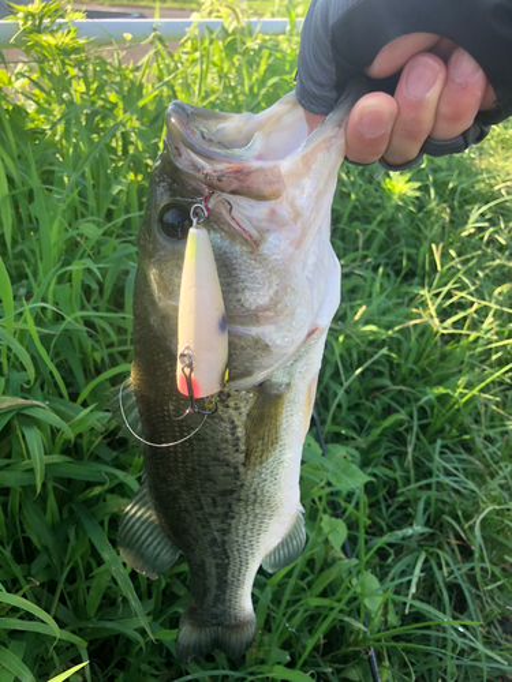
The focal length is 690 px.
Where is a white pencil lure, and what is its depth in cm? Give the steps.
Position in the image: (201, 319)
Edges: (195, 409), (198, 205)
Size in the image = √((198 − 195)² + (409 − 205)²) = 204 px
Real size ≈ 8.5 cm
Distance from the camera = focal length × real size ÷ size in the image = 690 × 8.5 ÷ 204 = 28.8 cm
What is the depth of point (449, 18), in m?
0.283
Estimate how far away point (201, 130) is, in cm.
31.8
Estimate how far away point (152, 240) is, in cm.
33.1
